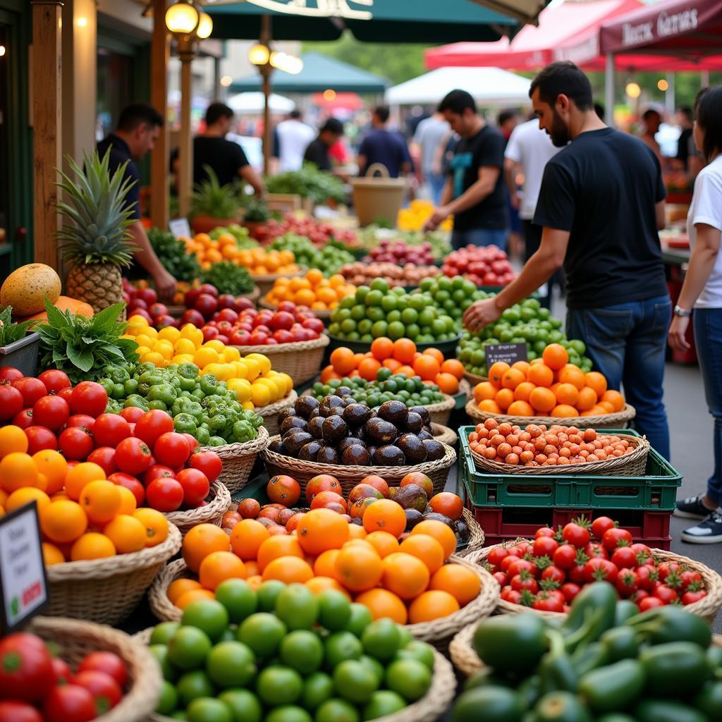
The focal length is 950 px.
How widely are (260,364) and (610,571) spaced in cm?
215

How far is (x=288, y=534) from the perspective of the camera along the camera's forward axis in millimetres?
2965

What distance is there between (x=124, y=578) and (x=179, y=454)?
21.2 inches

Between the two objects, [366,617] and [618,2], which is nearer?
[366,617]

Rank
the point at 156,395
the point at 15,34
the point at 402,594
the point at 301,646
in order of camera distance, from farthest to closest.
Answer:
1. the point at 15,34
2. the point at 156,395
3. the point at 402,594
4. the point at 301,646

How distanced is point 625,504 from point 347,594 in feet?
4.77

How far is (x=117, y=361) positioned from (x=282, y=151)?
15.2 meters

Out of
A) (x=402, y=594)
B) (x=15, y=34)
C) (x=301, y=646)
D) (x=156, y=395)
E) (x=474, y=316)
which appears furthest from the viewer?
(x=15, y=34)

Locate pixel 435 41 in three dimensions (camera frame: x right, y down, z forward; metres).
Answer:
(0.86, -3.69, 10.98)

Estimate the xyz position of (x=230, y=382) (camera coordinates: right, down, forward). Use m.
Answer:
(-0.56, 0.09, 4.12)

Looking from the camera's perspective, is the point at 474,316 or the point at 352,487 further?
the point at 474,316

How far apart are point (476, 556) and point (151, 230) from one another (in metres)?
4.24

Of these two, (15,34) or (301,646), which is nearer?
(301,646)

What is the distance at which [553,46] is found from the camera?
50.3 feet

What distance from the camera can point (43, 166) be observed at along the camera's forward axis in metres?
4.35

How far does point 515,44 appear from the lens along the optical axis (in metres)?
16.8

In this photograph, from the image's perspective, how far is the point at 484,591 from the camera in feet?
8.72

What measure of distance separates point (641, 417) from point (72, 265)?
9.84ft

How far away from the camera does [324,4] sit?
28.2ft

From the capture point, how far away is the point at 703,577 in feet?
9.63

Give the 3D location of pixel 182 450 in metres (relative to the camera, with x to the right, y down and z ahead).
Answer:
(-0.55, 0.27, 2.93)

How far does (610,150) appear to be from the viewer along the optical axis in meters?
4.58

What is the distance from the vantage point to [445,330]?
5.64m
